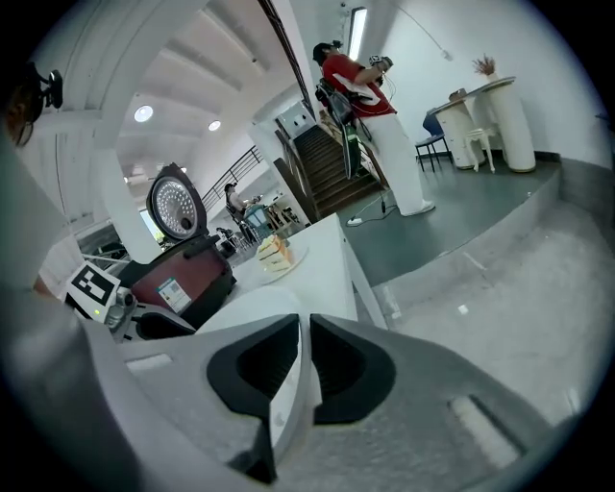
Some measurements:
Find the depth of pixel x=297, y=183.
~230.6cm
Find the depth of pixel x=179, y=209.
~40.6cm
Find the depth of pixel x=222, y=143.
~485.1cm
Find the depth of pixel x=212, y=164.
~521.5cm
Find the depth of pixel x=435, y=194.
~109.1cm
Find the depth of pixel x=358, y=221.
~156.0cm
